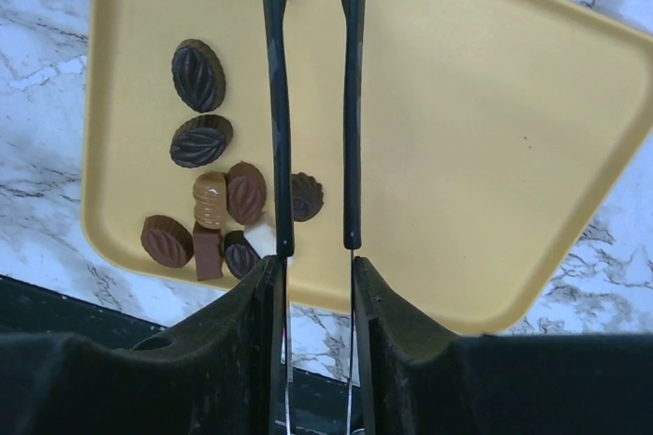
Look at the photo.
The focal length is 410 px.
Panning which way, right or left, would be sensible if you want the tray at (516, 89) centred in the shot?
[a] right
[b] left
a
Which half of the picture (left or right) would you mask so that the marble stays visible?
[a] left
[b] right
a
